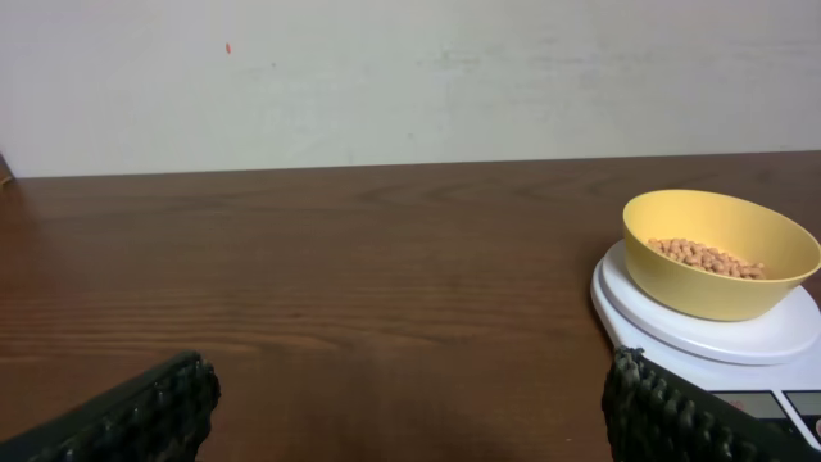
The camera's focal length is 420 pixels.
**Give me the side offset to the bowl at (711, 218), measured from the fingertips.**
Right: 24.0 cm

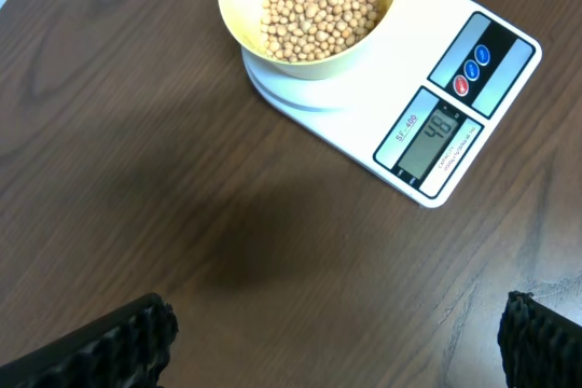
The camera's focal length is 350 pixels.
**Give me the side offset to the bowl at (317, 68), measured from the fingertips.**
Left: 1.4 cm

